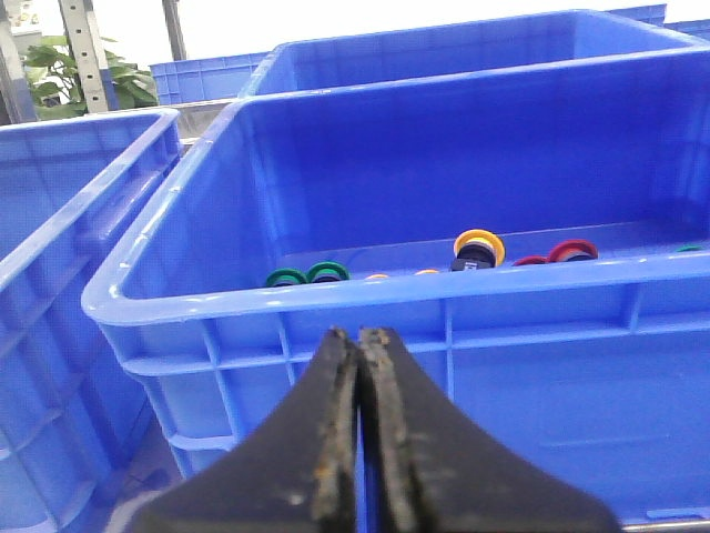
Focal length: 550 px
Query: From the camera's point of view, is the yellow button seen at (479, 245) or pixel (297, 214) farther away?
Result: Pixel (297, 214).
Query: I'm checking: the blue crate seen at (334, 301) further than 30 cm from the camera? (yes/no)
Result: No.
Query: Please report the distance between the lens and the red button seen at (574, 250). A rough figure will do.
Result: 40 cm.
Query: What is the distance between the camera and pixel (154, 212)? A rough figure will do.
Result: 28 cm.
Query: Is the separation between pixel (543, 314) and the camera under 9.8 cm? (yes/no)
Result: No.
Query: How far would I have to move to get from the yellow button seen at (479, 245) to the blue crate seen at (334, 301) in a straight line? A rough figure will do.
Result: 23 cm.
